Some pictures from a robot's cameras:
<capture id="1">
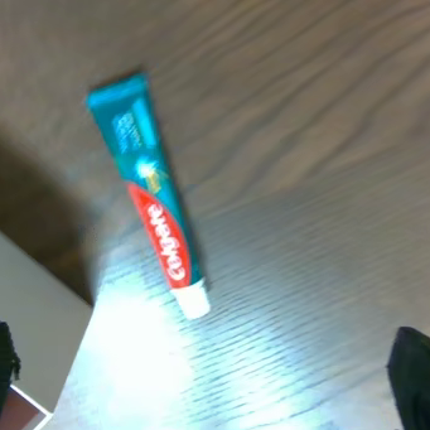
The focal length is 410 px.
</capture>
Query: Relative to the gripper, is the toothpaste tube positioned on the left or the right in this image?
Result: left
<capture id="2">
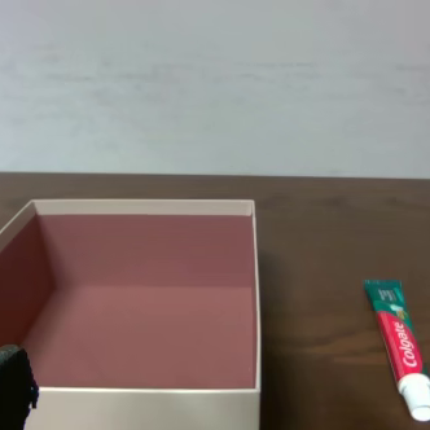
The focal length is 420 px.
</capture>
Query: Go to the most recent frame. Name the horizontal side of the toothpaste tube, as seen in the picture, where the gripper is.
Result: left
